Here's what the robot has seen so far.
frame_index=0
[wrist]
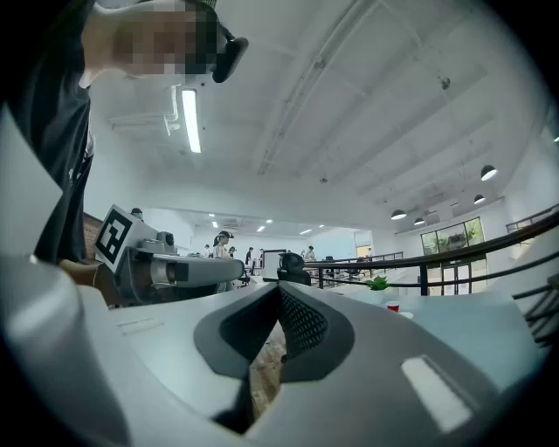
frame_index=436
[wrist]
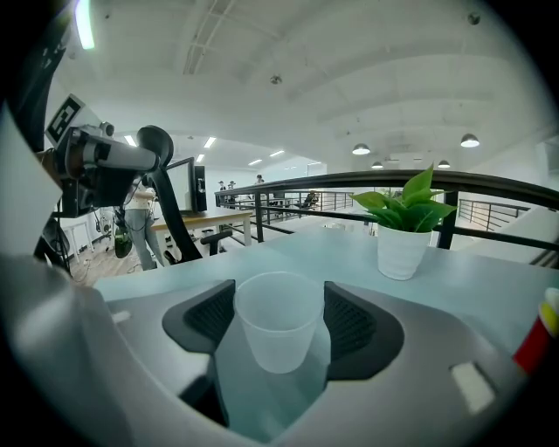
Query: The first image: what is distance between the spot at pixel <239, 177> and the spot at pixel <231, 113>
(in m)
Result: 1.74 metres
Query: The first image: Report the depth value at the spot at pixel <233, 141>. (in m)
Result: 2.63 metres
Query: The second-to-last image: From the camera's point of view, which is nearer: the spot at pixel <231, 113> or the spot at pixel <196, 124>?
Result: the spot at pixel <196, 124>
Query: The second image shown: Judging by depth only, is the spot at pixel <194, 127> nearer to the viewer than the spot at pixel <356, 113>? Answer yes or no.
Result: yes
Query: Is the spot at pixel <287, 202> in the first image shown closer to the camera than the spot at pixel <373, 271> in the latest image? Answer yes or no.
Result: no
